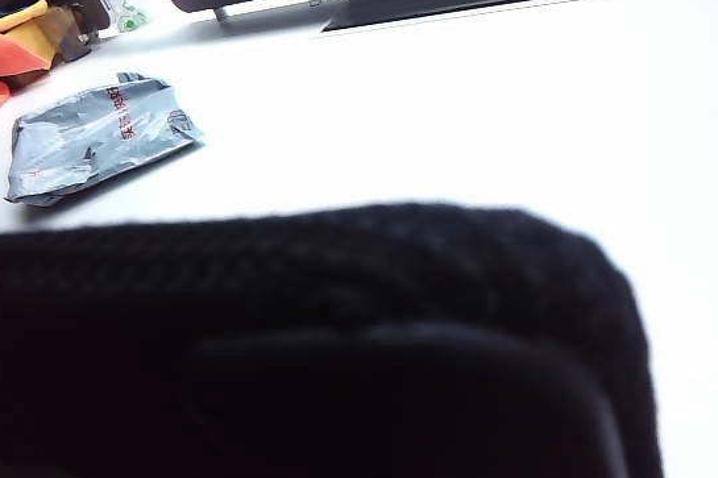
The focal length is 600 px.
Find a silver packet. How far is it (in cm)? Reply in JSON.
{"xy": [99, 132], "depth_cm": 71.1}
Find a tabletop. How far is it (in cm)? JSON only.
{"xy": [461, 120], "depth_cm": 53.1}
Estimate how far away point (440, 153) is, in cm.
50.0
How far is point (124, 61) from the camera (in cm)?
112.4
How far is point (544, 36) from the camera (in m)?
0.61
